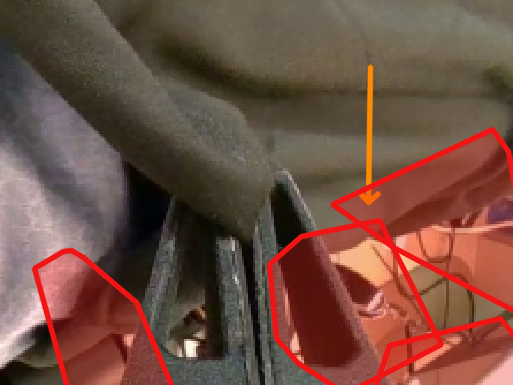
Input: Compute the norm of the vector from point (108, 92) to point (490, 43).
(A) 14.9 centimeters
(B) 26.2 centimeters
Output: A
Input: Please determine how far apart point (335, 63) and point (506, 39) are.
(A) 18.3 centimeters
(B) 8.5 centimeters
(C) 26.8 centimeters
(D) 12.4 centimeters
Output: B
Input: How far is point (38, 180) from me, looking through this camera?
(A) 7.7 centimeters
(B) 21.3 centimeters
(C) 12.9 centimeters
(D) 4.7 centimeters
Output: C
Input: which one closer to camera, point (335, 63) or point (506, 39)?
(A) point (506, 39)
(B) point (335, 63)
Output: B
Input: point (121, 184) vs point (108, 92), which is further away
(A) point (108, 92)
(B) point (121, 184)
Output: B
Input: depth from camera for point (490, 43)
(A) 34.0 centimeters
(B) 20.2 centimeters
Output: B
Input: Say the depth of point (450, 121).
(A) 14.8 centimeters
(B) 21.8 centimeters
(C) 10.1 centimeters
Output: B
